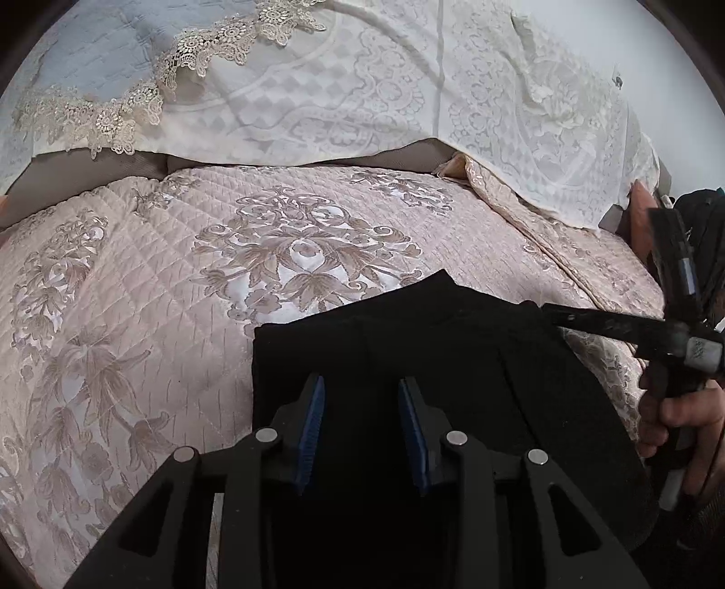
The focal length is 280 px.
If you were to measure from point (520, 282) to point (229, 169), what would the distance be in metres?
0.424

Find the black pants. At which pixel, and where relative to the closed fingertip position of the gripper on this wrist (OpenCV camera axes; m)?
[408,345], offset (0.028, -0.017, 0.017)

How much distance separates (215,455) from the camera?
0.069 m

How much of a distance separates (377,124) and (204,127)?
280mm

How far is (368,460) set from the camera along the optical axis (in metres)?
0.105

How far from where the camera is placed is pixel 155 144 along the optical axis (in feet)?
1.022

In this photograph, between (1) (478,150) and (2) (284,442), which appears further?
(1) (478,150)

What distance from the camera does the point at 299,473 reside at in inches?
2.63

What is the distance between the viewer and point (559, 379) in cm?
14.4

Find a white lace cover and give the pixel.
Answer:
[408,91]

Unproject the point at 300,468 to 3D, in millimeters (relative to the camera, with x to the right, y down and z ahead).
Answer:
(-16, 44, 68)

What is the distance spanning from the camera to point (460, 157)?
42.3 centimetres

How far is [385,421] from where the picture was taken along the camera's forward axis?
0.385 ft

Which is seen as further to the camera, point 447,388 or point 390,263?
point 390,263

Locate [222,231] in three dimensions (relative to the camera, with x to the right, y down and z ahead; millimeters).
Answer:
(-127, -75, 233)

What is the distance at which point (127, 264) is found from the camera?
192 mm

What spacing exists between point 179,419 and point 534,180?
739mm

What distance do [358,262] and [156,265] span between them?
17.7cm

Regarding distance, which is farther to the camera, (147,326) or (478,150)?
(478,150)
